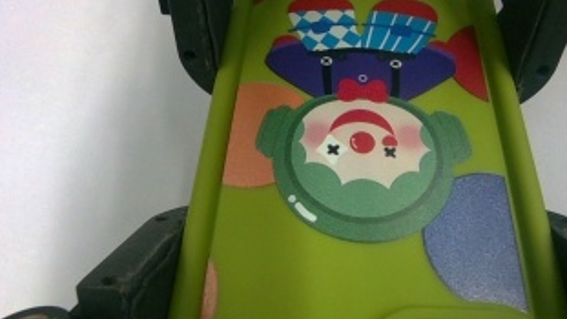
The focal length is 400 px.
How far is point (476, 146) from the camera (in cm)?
8.4
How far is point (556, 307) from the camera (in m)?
0.07
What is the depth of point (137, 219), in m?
0.17
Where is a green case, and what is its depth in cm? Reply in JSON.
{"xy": [367, 307], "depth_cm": 7.0}
